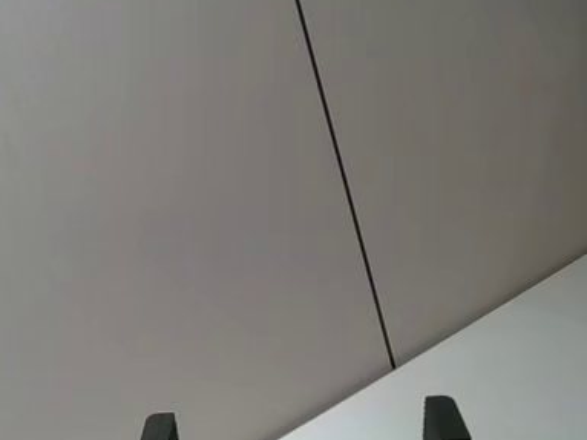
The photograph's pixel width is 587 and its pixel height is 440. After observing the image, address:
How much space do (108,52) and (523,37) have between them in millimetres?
421

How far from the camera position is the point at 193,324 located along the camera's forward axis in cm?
49.2

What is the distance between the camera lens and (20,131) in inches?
16.23

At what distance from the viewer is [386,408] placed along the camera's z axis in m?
0.543

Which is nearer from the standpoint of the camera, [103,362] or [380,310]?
[103,362]

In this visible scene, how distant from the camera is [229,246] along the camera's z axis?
499 millimetres

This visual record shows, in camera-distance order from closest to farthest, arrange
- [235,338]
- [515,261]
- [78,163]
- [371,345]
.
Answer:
[78,163] < [235,338] < [371,345] < [515,261]

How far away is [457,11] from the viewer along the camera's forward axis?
0.580 meters

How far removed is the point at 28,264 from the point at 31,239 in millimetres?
18

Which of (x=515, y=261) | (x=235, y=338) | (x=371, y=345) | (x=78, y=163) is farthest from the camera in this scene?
(x=515, y=261)

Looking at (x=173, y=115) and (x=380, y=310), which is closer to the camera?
(x=173, y=115)

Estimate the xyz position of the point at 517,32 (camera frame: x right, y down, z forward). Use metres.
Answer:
(0.226, -0.190, 0.619)

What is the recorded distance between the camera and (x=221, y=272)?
1.636 feet

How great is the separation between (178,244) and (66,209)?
9.0cm

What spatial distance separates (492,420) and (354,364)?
0.449ft

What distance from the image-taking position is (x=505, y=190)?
0.644 metres

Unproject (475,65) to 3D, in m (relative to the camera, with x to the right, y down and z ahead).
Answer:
(0.179, -0.152, 0.600)

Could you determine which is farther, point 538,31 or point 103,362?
point 538,31

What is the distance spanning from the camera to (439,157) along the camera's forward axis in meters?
0.595

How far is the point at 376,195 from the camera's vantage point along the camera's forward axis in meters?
0.566

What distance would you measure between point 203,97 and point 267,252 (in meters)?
0.140

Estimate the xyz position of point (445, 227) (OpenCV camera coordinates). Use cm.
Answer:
(15.2, 0.8, 61.2)

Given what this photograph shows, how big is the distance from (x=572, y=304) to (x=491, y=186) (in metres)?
0.145
